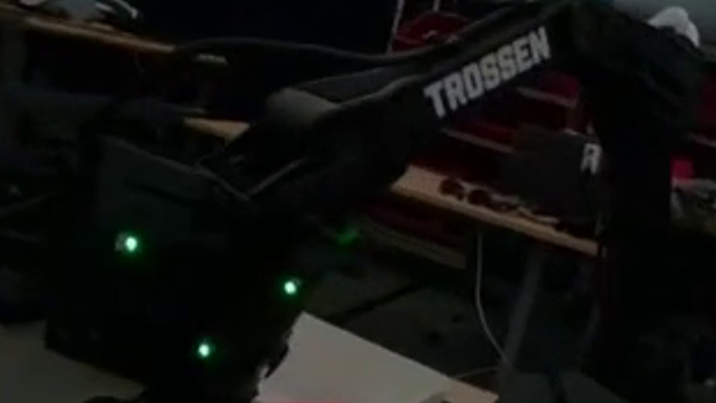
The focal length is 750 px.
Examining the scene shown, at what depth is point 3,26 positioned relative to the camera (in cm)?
333.3

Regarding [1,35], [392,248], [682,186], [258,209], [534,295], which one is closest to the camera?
[258,209]

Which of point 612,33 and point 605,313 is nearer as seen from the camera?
point 612,33

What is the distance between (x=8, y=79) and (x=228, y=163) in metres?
3.24

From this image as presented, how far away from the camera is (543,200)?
2.86 m

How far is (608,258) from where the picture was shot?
566mm

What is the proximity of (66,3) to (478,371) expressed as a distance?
2.51 m

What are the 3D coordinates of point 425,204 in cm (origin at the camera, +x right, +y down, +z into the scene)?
(25.5, 1.5, 277.7)

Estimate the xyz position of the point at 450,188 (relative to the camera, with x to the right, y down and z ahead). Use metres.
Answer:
(0.372, -0.049, 2.954)

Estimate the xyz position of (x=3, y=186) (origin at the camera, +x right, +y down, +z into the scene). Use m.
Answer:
(-1.151, -0.038, 2.734)

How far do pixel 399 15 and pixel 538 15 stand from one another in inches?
143.92

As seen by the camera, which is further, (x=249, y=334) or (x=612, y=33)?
(x=612, y=33)

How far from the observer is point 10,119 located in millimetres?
3321

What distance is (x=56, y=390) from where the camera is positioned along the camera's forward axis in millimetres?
2369

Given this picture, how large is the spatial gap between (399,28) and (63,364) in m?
2.32

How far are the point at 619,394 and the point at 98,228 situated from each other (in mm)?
414

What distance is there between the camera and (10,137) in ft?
10.81

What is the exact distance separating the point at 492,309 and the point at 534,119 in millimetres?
1147

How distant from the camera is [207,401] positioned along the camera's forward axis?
41.3 centimetres

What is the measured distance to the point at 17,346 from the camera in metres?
2.62

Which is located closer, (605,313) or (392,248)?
(605,313)

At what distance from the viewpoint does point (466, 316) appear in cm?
355.7

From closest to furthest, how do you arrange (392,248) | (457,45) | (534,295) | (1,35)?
(457,45) → (534,295) → (1,35) → (392,248)
